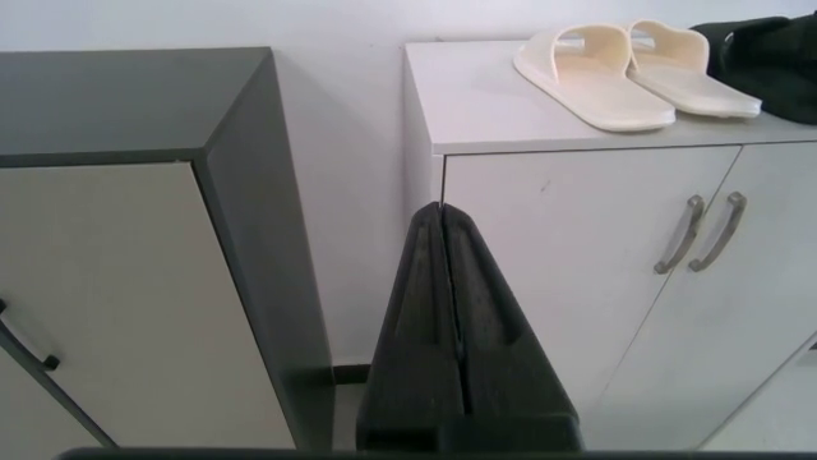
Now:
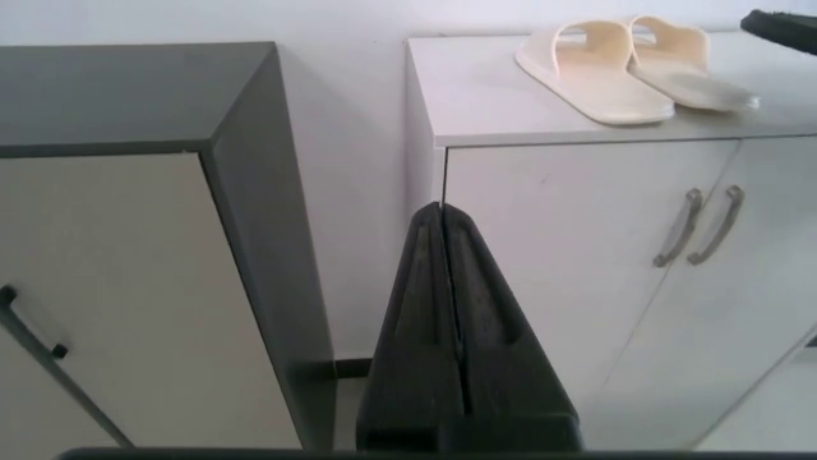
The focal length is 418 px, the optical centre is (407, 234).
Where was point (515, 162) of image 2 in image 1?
[514, 170]
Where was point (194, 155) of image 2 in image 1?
[187, 164]
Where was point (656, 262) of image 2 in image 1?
[657, 269]
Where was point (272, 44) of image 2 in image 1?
[268, 49]
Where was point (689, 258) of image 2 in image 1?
[691, 265]
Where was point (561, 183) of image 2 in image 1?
[560, 190]
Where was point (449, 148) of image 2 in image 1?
[448, 156]
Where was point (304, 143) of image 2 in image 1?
[301, 149]
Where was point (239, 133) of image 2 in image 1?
[233, 140]
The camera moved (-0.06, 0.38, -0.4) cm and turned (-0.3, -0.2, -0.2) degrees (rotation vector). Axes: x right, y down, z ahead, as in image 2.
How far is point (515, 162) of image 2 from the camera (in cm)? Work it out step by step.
In image 1: (514, 170)
Lens distortion: small
Without the rotation = (514, 170) rotated by (0.3, 0.2, 0.2) degrees = (516, 168)
Parallax in y = 168 − 162 = 6 px, too small to triangulate
Depth by eye ≈ 22.4 cm
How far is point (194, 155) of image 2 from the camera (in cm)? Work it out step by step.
In image 1: (187, 164)
Lens distortion: small
Without the rotation = (187, 164) rotated by (0.3, 0.2, 0.2) degrees = (189, 161)
Parallax in y = 161 − 155 = 6 px, too small to triangulate
Depth by eye ≈ 21.8 cm
